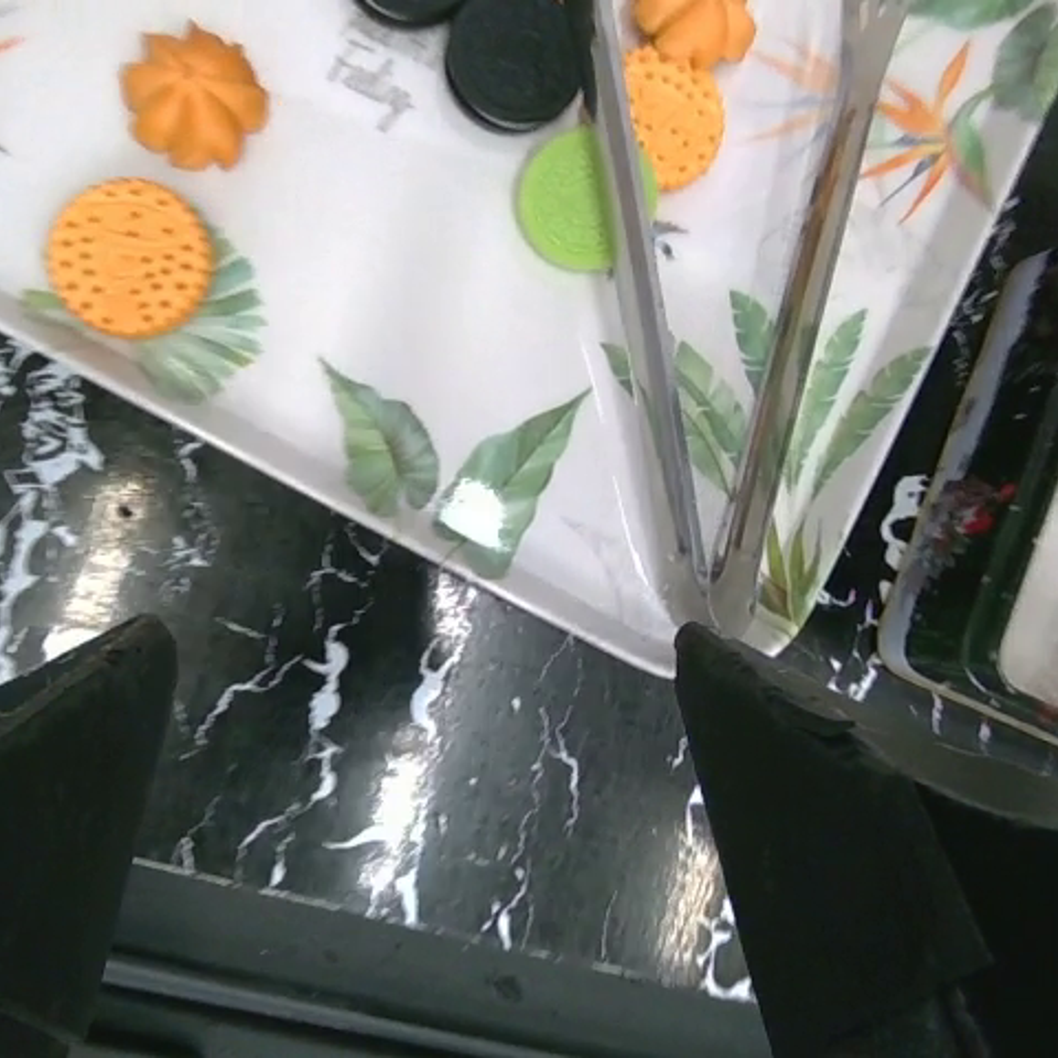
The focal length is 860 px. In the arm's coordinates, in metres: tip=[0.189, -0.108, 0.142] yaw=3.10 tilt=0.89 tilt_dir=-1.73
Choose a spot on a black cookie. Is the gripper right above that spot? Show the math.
Black cookie: pixel (512, 60)
Spot straight below the gripper: (369, 603)
Error right in the picture ≈ 0.041 m
Error up in the picture ≈ 0.174 m
Picture right, in the arm's axes = (cos(yaw), sin(yaw)) = (cos(3.10), sin(3.10)) = (-0.999, 0.042)
Picture up, in the arm's axes = (-sin(yaw), cos(yaw)) = (-0.042, -0.999)
Move = error right * picture right + error up * picture up = 0.041 * (-0.999, 0.042) + 0.174 * (-0.042, -0.999) = (-0.048, -0.172) m
Goal = tip + move = (0.189, -0.108) + (-0.048, -0.172) = (0.141, -0.280) m
Distance to move = sqrt((-0.048)^2 + (-0.172)^2) = 0.179 m
Lined up (within 0.02 m)? 0.179 >= 0.02, so no
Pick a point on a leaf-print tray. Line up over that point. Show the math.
Leaf-print tray: pixel (384, 351)
Spot straight below the gripper: (369, 603)
Error right in the picture ≈ 0.003 m
Error up in the picture ≈ 0.081 m
Picture right, in the arm's axes = (cos(yaw), sin(yaw)) = (cos(3.10), sin(3.10)) = (-0.999, 0.042)
Picture up, in the arm's axes = (-sin(yaw), cos(yaw)) = (-0.042, -0.999)
Move = error right * picture right + error up * picture up = 0.003 * (-0.999, 0.042) + 0.081 * (-0.042, -0.999) = (-0.006, -0.081) m
Goal = tip + move = (0.189, -0.108) + (-0.006, -0.081) = (0.183, -0.189) m
Distance to move = sqrt((-0.006)^2 + (-0.081)^2) = 0.081 m
Lined up to begin with (within 0.02 m)? 0.081 >= 0.02, so no
